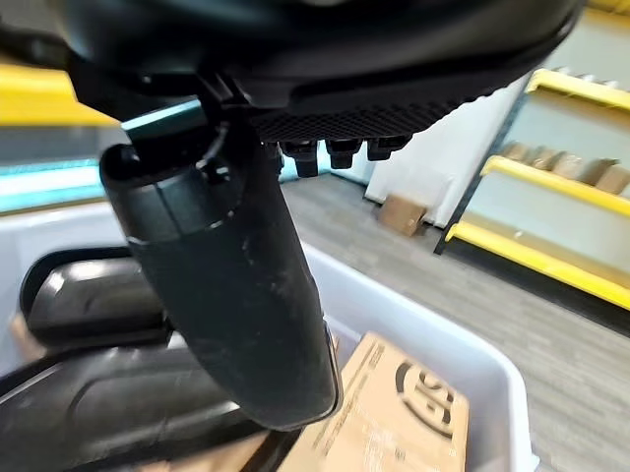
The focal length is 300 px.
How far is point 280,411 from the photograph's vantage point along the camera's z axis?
88 mm

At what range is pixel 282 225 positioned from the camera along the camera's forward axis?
0.219 feet

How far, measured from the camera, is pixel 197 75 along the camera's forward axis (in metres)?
0.049

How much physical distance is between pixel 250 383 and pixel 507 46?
8.8 centimetres

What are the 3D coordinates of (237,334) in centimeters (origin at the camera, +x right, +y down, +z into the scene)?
(-1.8, 2.1, 6.9)

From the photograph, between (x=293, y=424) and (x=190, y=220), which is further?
(x=293, y=424)

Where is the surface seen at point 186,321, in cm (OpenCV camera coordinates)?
(-2.8, 1.7, 6.6)

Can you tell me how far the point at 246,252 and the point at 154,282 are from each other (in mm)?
20

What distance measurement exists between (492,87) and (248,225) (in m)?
0.052

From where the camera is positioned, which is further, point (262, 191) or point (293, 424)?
point (293, 424)

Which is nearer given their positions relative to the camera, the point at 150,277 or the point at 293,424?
the point at 150,277

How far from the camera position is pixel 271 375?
78 millimetres

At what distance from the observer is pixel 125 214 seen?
0.177 ft

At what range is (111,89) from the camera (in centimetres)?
5.1

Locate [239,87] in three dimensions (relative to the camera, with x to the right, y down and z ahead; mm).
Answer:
(-13, -27, 51)

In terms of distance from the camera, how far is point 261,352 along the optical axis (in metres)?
0.073

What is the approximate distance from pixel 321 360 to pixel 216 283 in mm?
43

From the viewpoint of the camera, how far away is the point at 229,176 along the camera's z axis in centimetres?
5.5

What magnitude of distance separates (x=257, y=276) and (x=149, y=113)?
36 millimetres

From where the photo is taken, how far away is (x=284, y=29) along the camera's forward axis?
0.043 m
